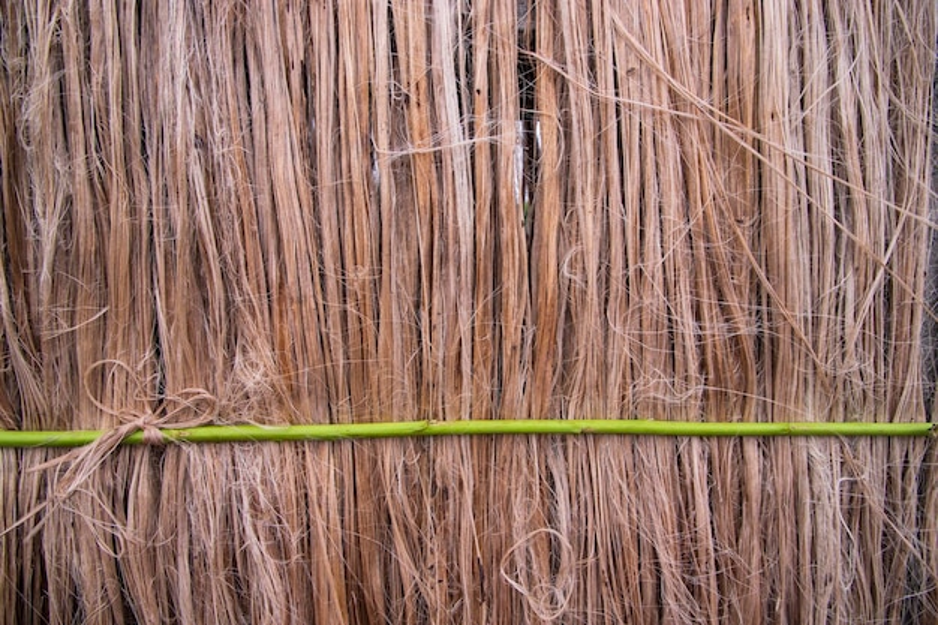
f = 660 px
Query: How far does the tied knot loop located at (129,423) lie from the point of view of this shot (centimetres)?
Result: 55.9 centimetres
